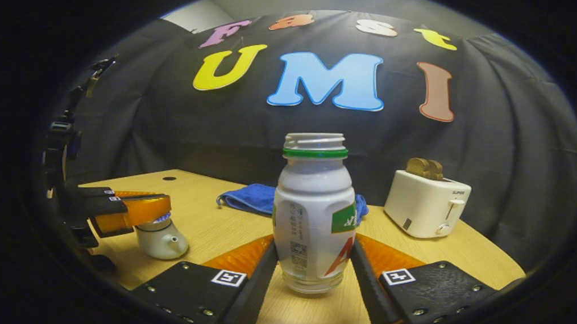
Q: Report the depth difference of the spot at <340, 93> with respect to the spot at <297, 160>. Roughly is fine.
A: The spot at <340, 93> is more remote from the camera than the spot at <297, 160> by 409 millimetres.
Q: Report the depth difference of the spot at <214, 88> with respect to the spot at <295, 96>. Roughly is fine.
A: The spot at <214, 88> is more remote from the camera than the spot at <295, 96> by 91 millimetres.
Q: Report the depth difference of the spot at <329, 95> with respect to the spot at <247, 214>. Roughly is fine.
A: The spot at <329, 95> is more remote from the camera than the spot at <247, 214> by 140 millimetres.
